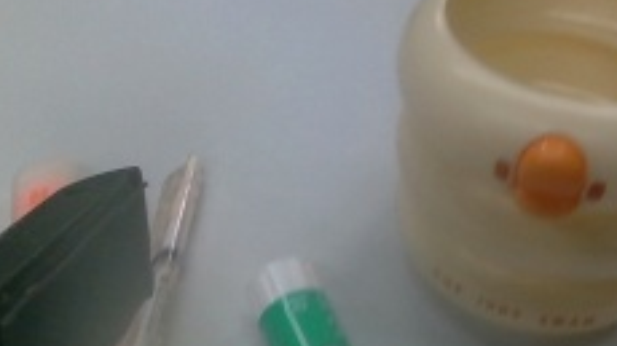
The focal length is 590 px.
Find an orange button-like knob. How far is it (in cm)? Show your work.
Location: (551, 175)
Opposite edges: (513, 175), (586, 175)
Span in the image = 586 - 513 = 73 px
Physical span ≈ 1.7 cm
Distance = focal length * physical span / span in the image = 590 * 1.7 / 73 = 13.7 cm
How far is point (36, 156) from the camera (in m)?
0.271
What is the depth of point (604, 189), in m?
0.140
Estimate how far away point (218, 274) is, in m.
0.223
